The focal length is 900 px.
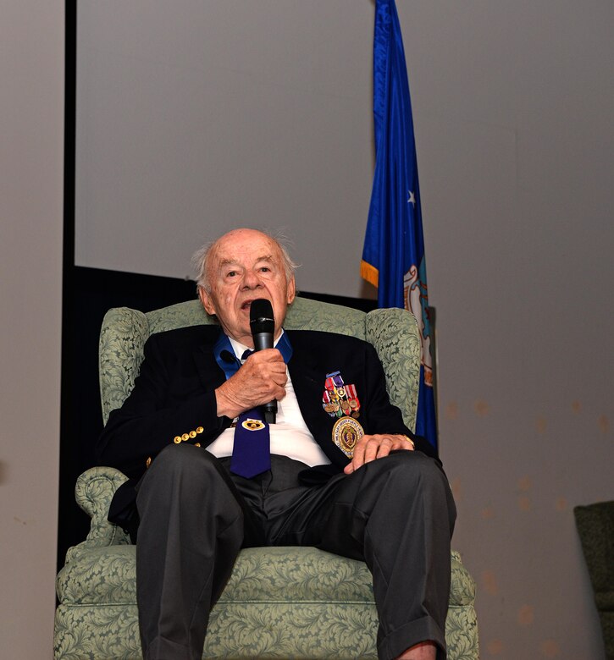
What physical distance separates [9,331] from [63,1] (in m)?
1.13

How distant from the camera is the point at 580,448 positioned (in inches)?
175

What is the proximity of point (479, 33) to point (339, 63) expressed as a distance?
2.93 feet

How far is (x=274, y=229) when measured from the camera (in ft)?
12.1

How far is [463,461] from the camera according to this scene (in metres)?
4.08

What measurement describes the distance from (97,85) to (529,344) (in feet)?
7.73

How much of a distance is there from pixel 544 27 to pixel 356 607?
368 cm

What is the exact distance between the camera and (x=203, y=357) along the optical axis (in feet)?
7.64

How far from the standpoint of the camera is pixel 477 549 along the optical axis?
4.04 meters

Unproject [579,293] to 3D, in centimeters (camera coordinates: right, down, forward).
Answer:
(140, -19, 461)

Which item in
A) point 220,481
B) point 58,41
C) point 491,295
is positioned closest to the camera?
point 220,481

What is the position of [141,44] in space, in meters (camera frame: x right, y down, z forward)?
(-0.63, -1.09, 3.42)

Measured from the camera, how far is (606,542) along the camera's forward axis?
430 centimetres

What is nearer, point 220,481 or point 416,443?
point 220,481

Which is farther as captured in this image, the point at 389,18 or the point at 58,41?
the point at 389,18

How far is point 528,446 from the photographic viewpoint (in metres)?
4.29

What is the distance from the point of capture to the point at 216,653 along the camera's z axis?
179 centimetres

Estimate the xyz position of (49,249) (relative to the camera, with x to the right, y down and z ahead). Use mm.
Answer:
(-837, -263, 2926)

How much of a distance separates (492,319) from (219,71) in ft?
5.66

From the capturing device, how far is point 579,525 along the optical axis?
14.3 feet

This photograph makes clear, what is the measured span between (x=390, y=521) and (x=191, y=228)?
200cm

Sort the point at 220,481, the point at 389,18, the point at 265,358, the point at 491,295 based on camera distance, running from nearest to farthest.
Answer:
1. the point at 220,481
2. the point at 265,358
3. the point at 389,18
4. the point at 491,295
